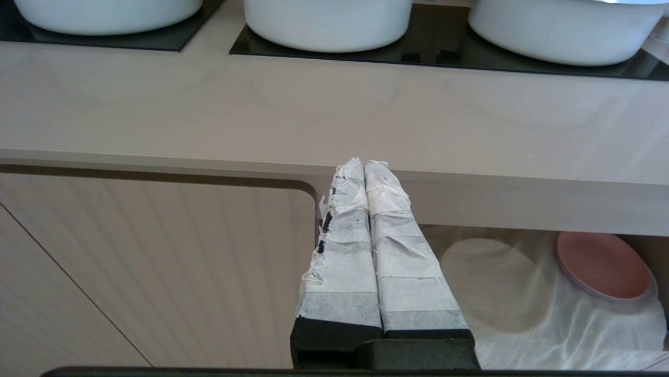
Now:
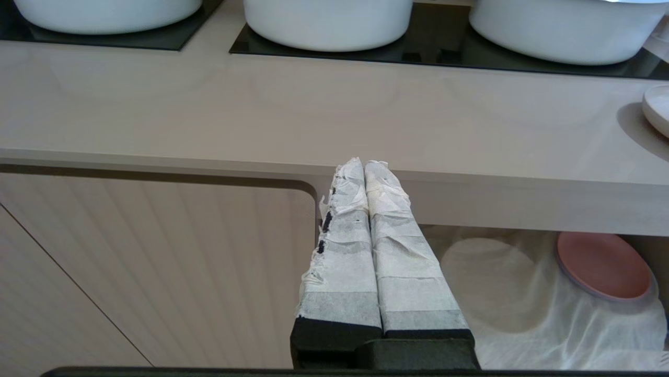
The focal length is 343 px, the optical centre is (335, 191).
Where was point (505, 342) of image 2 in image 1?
[504, 342]
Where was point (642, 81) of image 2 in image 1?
[640, 82]
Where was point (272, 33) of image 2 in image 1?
[272, 34]
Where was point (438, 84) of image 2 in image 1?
[438, 85]
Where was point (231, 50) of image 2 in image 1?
[231, 51]
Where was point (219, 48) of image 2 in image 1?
[219, 49]
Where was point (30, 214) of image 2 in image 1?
[31, 214]
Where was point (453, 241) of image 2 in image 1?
[453, 241]
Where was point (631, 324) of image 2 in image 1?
[631, 324]
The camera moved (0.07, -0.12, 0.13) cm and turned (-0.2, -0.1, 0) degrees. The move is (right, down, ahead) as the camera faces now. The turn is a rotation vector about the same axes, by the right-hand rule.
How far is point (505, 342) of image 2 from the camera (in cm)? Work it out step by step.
Match in image 1: (504, 342)
Lens distortion: small
Without the rotation = (504, 342) rotated by (0.2, 0.1, 0) degrees = (504, 341)
Disparity in x = 504 - 505 = -1 px, too small to triangulate
Depth: about 70.2 cm
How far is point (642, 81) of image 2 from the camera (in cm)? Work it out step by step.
Match in image 1: (640, 82)
Lens distortion: small
Without the rotation = (640, 82) rotated by (0.2, 0.1, 0) degrees = (641, 81)
Disparity in x = 641 - 642 = -1 px, too small to triangulate
Depth: about 58.8 cm
